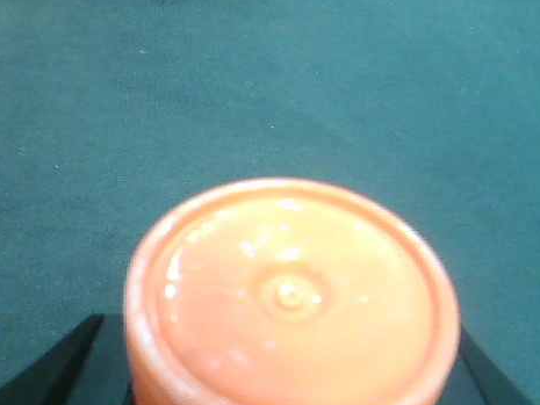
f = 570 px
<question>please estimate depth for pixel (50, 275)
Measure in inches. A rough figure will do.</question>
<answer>18 in from the camera.</answer>
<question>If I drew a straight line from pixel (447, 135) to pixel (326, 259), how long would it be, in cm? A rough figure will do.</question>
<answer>Somewhere around 55 cm.</answer>
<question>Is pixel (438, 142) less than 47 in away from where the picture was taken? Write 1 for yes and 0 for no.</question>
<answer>1</answer>
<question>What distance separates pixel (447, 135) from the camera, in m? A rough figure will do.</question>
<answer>Looks like 0.60 m.</answer>
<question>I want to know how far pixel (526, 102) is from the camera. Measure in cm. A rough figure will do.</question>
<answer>It's 65 cm away.</answer>
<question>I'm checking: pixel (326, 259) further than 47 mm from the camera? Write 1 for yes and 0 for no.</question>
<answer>1</answer>
